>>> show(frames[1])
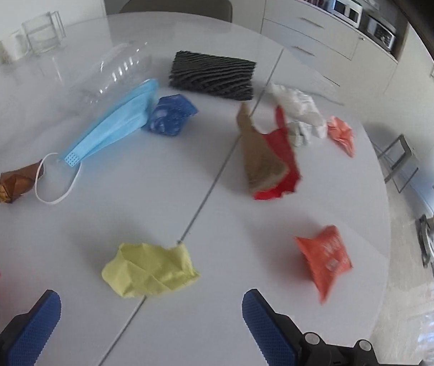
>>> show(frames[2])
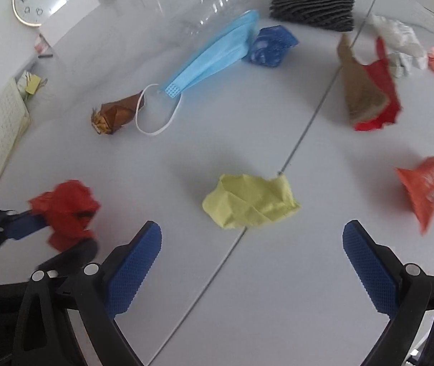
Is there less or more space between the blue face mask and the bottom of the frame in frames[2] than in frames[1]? more
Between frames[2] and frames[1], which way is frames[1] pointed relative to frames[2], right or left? right
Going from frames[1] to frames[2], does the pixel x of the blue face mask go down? no
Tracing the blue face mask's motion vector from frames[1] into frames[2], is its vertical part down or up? up
